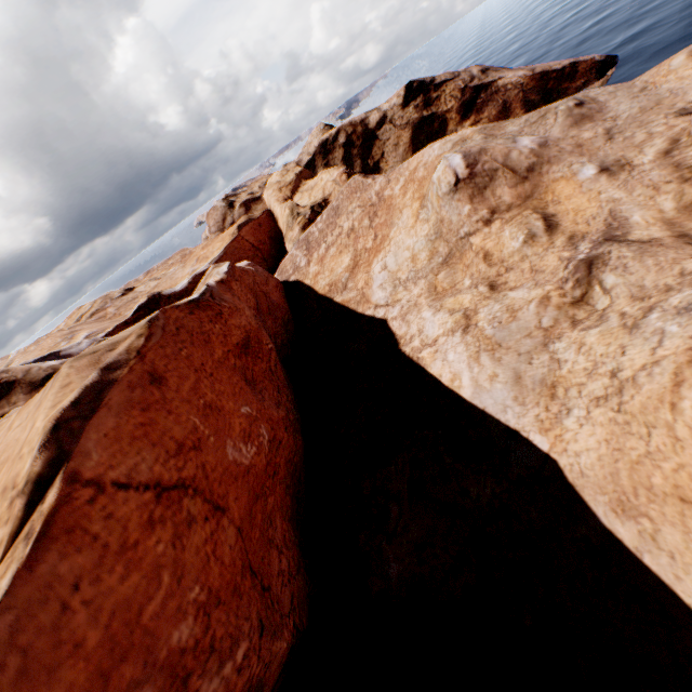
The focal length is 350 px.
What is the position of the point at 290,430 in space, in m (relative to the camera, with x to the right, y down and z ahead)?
(-2.00, 3.05, 12.43)

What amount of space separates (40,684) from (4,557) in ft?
5.42

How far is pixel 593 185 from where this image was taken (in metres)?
12.6

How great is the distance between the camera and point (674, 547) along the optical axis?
6836 mm

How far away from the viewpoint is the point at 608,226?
11352mm

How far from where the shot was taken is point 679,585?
6699 mm

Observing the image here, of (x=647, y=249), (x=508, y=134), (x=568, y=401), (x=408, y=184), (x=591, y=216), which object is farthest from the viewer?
(x=408, y=184)

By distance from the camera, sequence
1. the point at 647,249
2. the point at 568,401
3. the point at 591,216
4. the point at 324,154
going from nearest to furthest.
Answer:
the point at 568,401 < the point at 647,249 < the point at 591,216 < the point at 324,154

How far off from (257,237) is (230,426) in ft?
98.2

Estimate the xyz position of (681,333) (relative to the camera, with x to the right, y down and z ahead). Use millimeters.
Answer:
(7543, -279, 7773)

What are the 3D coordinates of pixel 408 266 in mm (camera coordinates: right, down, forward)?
(3150, -4027, 17531)

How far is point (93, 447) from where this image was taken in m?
5.47

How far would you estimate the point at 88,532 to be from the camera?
15.4ft

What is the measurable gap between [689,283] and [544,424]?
15.8ft

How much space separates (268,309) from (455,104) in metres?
36.7

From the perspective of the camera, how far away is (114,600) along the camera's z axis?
4.58 metres

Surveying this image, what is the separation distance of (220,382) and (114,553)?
4.70m

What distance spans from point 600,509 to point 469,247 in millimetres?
10844

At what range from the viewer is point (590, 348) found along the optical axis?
938 cm

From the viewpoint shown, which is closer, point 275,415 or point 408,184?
point 275,415

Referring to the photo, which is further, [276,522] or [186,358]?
[276,522]

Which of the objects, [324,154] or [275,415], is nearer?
[275,415]

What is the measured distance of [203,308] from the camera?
1073cm
